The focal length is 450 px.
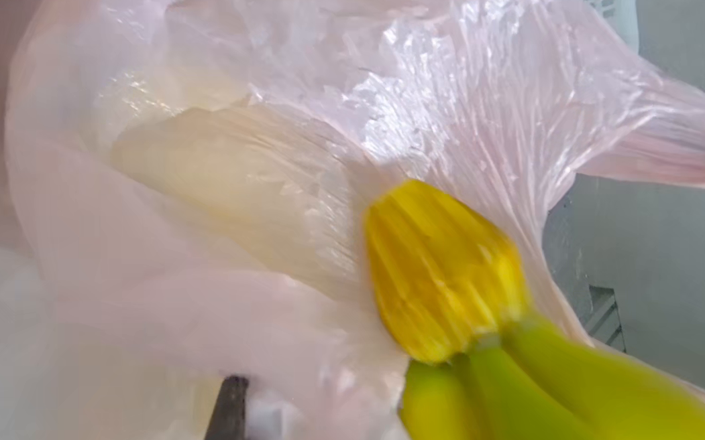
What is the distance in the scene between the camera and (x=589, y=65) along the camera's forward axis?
0.147m

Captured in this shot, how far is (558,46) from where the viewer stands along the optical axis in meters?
0.144

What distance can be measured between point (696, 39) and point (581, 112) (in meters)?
0.520

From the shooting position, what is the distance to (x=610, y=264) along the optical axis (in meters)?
0.688

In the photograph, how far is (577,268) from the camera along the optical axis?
63.5cm

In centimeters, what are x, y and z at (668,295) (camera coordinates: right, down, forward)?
(36.4, 7.6, 65.9)

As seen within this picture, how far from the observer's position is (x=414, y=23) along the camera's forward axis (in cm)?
12.4

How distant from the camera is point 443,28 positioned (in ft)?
0.421

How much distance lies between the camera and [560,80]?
14.5 centimetres

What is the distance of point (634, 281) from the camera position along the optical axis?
26.67 inches

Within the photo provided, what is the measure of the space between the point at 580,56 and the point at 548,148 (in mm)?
28

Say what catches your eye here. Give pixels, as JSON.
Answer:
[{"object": "stalk", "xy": [442, 266]}]

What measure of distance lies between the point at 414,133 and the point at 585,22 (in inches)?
2.60

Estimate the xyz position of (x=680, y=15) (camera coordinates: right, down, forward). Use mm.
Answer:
(343, -212, 550)

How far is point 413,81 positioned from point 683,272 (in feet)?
2.077
